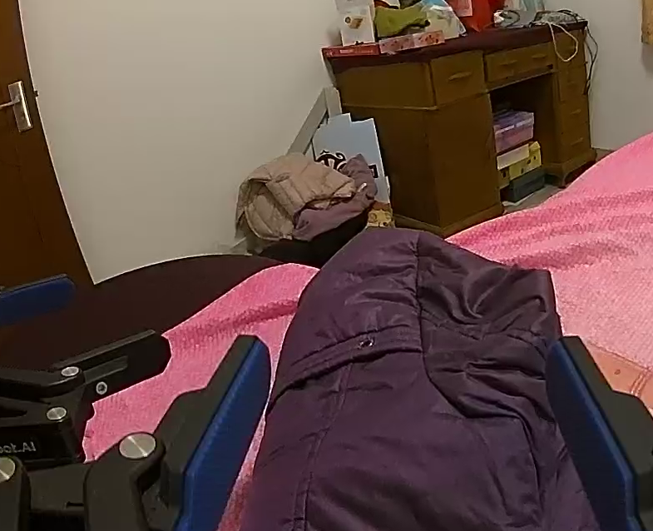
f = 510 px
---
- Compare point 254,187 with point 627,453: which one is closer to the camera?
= point 627,453
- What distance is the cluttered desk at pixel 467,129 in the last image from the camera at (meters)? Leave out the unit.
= 1.73
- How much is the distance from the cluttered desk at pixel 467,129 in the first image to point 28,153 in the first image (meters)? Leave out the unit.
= 1.50
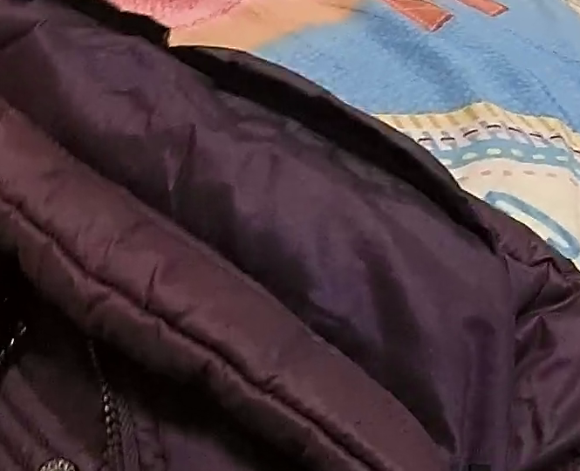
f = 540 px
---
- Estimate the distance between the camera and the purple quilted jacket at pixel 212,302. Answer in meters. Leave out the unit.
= 0.10
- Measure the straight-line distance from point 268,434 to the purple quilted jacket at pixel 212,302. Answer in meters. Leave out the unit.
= 0.03
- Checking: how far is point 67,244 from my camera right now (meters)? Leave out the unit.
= 0.11
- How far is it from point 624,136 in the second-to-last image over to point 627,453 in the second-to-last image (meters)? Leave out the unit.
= 2.40
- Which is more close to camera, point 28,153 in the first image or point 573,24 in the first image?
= point 28,153 in the first image
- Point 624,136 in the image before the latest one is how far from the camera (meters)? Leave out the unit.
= 2.01
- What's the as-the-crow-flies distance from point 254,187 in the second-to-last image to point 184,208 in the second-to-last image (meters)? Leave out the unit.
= 0.28
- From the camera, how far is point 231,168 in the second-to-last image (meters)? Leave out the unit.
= 1.90
